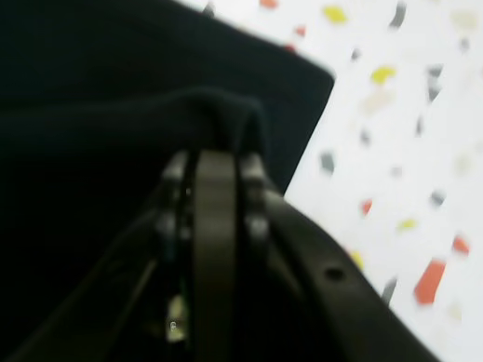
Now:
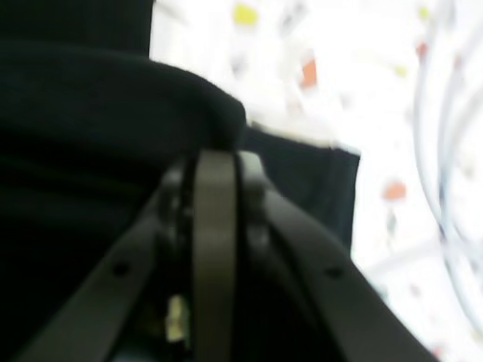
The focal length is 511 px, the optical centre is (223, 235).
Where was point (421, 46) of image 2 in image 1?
out of view
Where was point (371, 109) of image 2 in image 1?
out of view
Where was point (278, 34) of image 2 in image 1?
out of view
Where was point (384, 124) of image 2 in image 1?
out of view
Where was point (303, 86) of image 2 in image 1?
out of view
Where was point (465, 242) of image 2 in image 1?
out of view
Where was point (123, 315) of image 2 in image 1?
on the gripper
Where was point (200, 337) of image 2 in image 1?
on the gripper
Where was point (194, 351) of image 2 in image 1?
on the gripper
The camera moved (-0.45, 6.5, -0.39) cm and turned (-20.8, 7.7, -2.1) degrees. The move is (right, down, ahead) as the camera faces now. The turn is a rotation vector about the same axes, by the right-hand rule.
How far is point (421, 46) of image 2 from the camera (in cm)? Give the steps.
Match in image 1: out of view, so can't triangulate
Depth by eye ~ 21.4 cm
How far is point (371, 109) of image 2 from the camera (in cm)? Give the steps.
Match in image 1: out of view, so can't triangulate
Depth by eye ~ 21.1 cm
